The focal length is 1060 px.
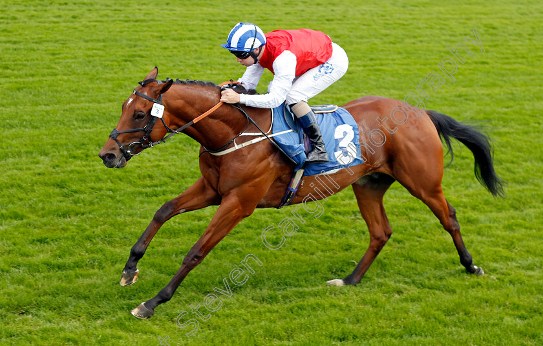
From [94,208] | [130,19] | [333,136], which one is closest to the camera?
[333,136]

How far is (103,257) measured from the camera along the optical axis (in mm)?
10687

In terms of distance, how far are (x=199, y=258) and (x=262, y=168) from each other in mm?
972

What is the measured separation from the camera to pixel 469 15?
33312 mm

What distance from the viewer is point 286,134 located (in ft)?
30.5

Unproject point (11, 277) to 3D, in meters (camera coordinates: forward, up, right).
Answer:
(9.73, -0.96, -2.39)

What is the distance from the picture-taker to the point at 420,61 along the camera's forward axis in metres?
25.9

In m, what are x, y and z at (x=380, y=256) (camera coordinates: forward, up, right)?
(11.75, -0.93, 1.21)

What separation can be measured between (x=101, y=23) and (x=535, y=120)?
1154cm

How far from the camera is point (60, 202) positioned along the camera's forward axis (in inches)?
510

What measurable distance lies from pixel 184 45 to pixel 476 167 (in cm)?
1414

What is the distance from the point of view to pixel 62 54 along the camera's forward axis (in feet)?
75.3

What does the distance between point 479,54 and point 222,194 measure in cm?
1994

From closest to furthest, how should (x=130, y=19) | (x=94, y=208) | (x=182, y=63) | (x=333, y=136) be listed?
(x=333, y=136), (x=94, y=208), (x=182, y=63), (x=130, y=19)

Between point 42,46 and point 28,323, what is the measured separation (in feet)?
51.4

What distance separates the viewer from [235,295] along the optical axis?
32.0 ft

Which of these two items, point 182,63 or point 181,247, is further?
point 182,63

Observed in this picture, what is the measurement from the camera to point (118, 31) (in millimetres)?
25844

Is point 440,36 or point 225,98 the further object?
point 440,36

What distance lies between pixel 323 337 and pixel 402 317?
3.34 ft

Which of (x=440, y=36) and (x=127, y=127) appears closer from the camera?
(x=127, y=127)

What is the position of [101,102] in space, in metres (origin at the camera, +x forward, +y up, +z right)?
(19.16, 1.28, -3.09)

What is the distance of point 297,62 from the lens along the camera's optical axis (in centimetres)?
933
